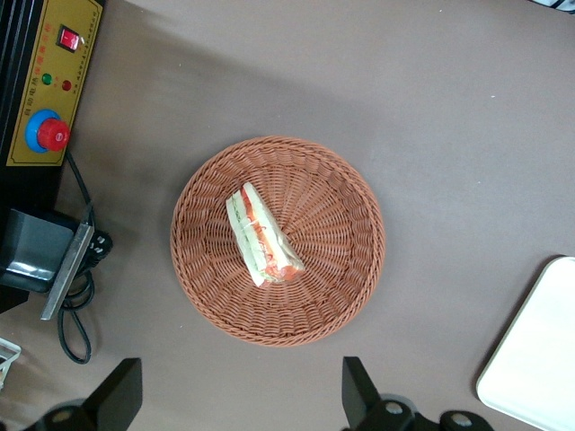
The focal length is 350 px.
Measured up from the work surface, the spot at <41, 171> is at 48 mm.
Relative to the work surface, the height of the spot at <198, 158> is 0 mm.
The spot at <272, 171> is 16 mm above the work surface.
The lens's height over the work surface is 519 mm.
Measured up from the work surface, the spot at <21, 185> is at 79 mm.
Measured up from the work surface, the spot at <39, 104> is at 84 mm.
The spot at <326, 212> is 19 mm above the work surface.
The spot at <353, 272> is 32 mm above the work surface.
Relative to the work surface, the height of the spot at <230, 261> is 16 mm.
